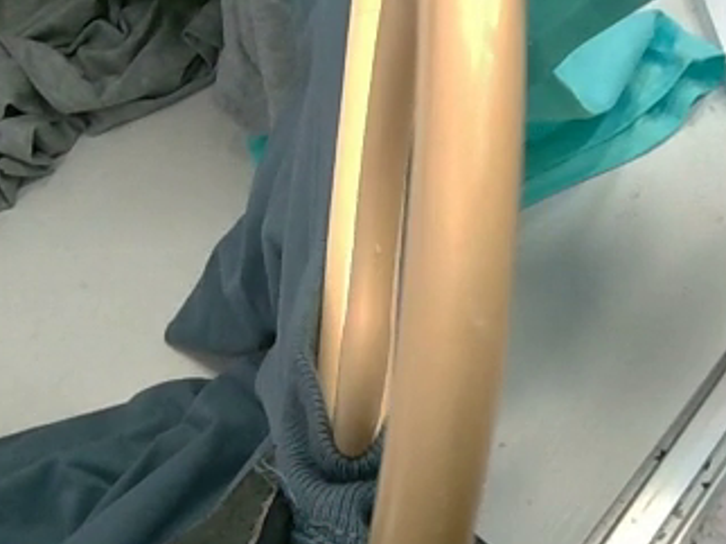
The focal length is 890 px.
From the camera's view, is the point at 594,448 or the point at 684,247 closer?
the point at 594,448

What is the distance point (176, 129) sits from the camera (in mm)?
660

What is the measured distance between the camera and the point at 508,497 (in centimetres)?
48.4

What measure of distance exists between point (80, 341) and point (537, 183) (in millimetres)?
316

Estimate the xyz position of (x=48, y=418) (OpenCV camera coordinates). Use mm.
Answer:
(-190, 89, 532)

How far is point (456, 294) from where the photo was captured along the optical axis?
0.188 feet

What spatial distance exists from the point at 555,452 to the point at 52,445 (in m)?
0.290

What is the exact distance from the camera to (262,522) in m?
0.105

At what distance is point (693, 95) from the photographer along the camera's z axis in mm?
631

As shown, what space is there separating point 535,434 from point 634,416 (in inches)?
2.33

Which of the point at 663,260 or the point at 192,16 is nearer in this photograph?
the point at 663,260

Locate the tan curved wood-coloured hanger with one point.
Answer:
[456,226]

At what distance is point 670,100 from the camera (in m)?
0.630

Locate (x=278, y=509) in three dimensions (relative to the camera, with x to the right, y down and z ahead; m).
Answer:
(-0.011, 0.030, 0.111)

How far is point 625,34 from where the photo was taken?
2.070ft

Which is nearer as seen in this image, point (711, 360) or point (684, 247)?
point (711, 360)

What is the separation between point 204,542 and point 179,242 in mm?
516

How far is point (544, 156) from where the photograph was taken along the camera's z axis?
61.2cm
